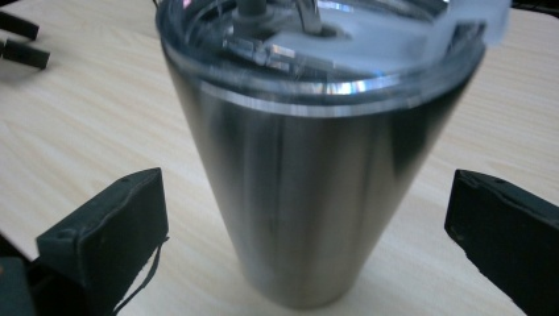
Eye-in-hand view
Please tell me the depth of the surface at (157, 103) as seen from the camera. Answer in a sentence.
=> The camera is separated from the surface at (157, 103) by 30.9 cm.
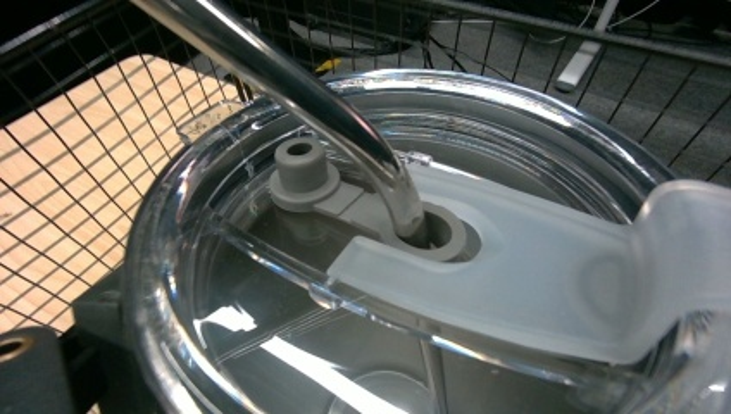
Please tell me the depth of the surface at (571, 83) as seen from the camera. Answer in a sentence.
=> The camera is separated from the surface at (571, 83) by 129.0 cm.
